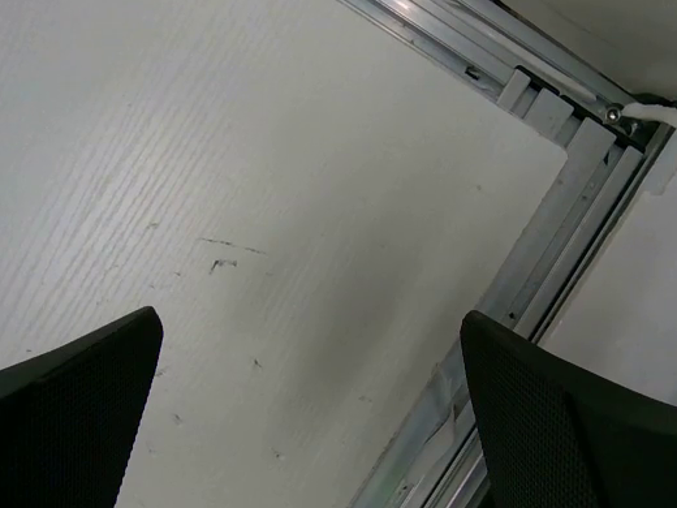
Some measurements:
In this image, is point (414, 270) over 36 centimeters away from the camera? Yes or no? no
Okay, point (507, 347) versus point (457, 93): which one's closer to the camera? point (507, 347)
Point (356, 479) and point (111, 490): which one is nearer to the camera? point (111, 490)
